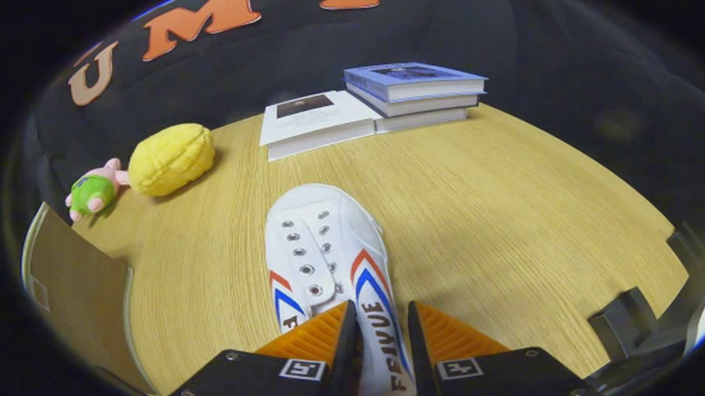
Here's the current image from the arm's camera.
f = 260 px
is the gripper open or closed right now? mostly closed, small gap between fingers
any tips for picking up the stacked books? lift one at a time, keep level
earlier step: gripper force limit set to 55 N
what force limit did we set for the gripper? 55 N
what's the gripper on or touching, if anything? looks like the white shoe
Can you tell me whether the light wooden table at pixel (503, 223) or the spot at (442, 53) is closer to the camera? light wooden table at pixel (503, 223)
